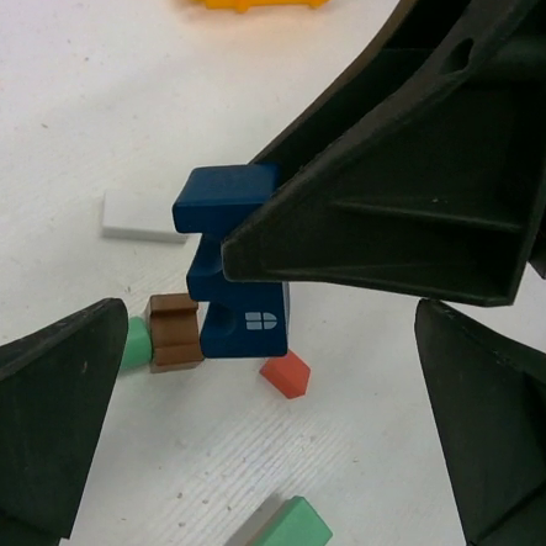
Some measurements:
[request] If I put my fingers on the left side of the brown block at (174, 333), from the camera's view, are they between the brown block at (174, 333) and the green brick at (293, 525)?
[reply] No
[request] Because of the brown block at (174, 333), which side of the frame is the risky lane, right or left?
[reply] Left
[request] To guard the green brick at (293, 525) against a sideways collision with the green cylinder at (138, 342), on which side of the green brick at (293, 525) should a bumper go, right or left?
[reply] Left
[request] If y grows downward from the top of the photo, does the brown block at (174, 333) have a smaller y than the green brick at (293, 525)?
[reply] Yes
